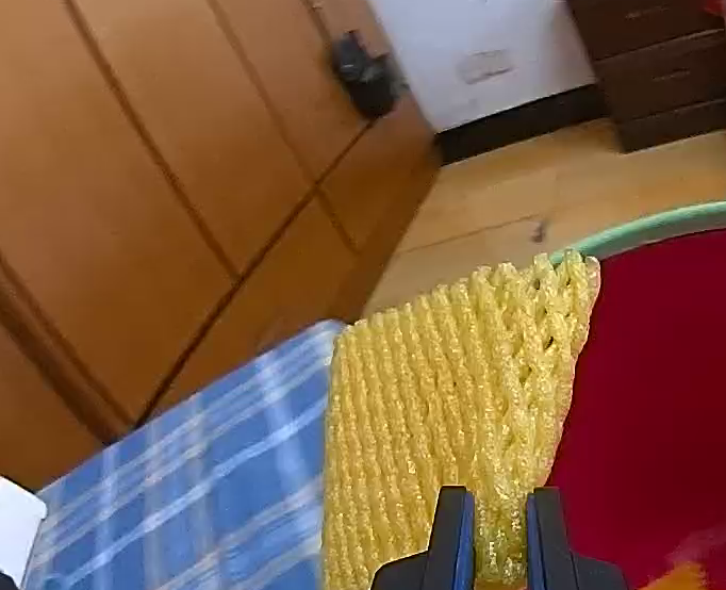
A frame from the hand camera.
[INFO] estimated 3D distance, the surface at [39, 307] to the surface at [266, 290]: 21.4in
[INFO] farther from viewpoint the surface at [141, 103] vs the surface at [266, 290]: the surface at [266, 290]
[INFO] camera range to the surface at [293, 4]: 65.7in
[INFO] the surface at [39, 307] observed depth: 36.6in
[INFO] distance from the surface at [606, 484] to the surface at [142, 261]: 37.1in
